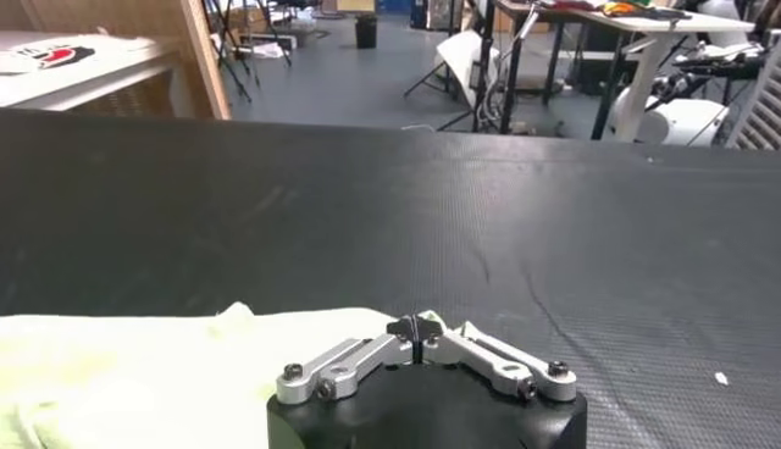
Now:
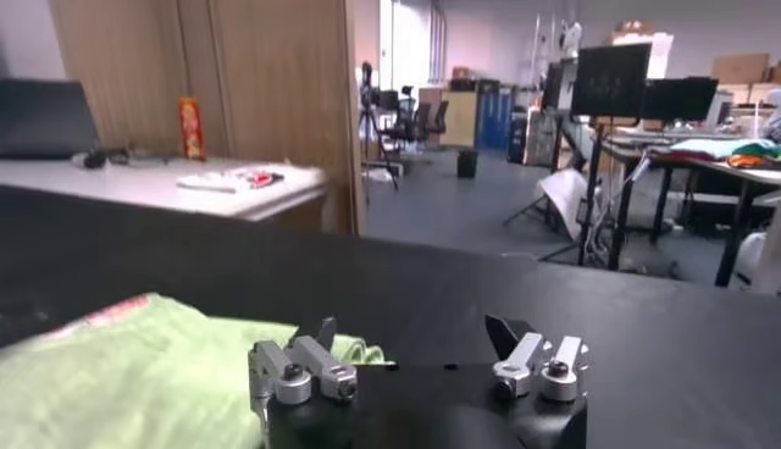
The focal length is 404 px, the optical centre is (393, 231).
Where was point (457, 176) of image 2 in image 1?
[356, 46]
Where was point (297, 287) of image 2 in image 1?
[61, 187]
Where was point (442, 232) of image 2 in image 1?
[340, 110]
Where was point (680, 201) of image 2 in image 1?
[571, 61]
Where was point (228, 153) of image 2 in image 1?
[31, 23]
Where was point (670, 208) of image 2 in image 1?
[561, 67]
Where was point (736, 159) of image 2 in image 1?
[610, 7]
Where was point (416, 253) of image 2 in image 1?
[234, 130]
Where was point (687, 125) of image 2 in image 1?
out of view
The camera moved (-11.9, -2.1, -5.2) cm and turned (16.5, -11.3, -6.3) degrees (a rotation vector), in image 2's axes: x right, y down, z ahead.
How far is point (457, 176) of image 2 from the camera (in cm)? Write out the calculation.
Same point in image 1: (356, 46)
Lens distortion: small
Without the rotation = (356, 46) rotated by (-16.5, 11.3, 6.3) degrees = (449, 175)
Shift in x = 449 - 457 = -8 px, too small to triangulate
Estimated depth ≈ 518.1 cm
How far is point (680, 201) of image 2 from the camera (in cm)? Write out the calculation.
Same point in image 1: (571, 61)
Lens distortion: small
Without the rotation = (571, 61) rotated by (-16.5, 11.3, 6.3) degrees = (672, 200)
Shift in x = 672 - 680 = -8 px, too small to triangulate
Estimated depth ≈ 339.3 cm
